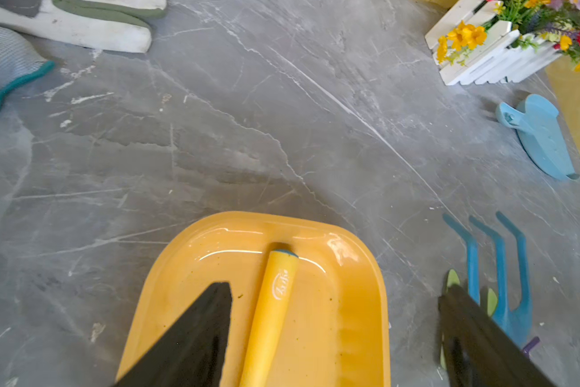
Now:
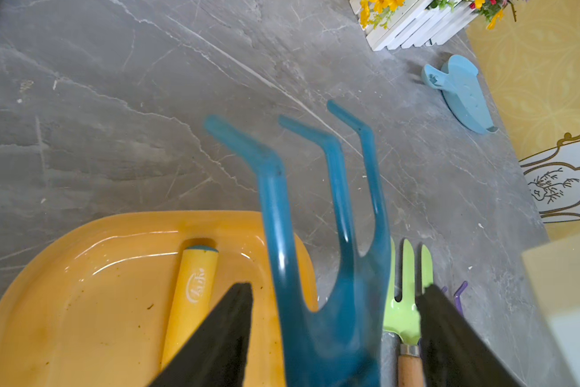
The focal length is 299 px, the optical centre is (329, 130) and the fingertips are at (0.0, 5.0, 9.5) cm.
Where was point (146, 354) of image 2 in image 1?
[235, 337]
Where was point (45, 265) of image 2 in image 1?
[179, 244]
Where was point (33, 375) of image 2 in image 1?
[155, 333]
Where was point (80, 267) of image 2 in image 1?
[195, 251]
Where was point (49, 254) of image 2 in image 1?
[182, 236]
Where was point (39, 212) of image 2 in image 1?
[167, 200]
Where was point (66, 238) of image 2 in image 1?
[195, 224]
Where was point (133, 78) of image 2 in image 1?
[240, 97]
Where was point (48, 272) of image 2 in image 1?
[178, 251]
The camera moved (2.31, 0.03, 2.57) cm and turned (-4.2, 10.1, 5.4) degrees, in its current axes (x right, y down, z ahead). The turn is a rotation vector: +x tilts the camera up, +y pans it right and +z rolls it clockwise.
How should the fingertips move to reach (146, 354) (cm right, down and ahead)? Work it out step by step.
Same point in image 1: (235, 337)
Lens distortion: small
Without the rotation = (235, 337) rotated by (4.2, -10.1, -5.4) degrees = (199, 329)
Disparity in x = 199 - 146 = 53 px
Pixels from centre = 199 - 329 = -130 px
Depth = (focal length * move right - pixels from centre * move ahead) / disparity = (299 * 2.31 - (-130) * 2.57) / 53 = (690.69 - (-334.1)) / 53 = 1024.79 / 53 = 19.3 cm
Right of the camera ~ -11.9 cm
Down from the camera ~ 13.6 cm
From the fingertips = (right, down, depth) - fingertips = (-11.9, 13.6, 19.3) - (0.0, 5.0, 9.5) = (-11.9, 8.6, 9.8) cm
Is that point where the fingertips would close? no
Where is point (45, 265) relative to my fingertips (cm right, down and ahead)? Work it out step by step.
Same point in image 1: (179, 244)
Lens distortion: small
Without the rotation = (179, 244) rotated by (4.2, -10.1, -5.4) degrees = (124, 248)
Disparity in x = 124 - 45 = 79 px
Pixels from centre = 124 - 329 = -205 px
Depth = (focal length * move right - pixels from centre * move ahead) / disparity = (299 * 2.31 - (-205) * 2.57) / 79 = (690.69 - (-526.85)) / 79 = 1217.54 / 79 = 15.4 cm
Right of the camera ~ -14.7 cm
Down from the camera ~ 6.5 cm
From the fingertips = (right, down, depth) - fingertips = (-14.7, 6.5, 15.4) - (0.0, 5.0, 9.5) = (-14.7, 1.5, 5.9) cm
Is that point where the fingertips would close? no
